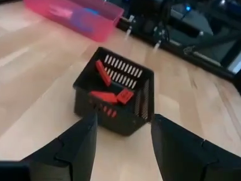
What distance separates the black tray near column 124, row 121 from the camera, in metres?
0.268

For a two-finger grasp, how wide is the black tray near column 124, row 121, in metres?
0.112

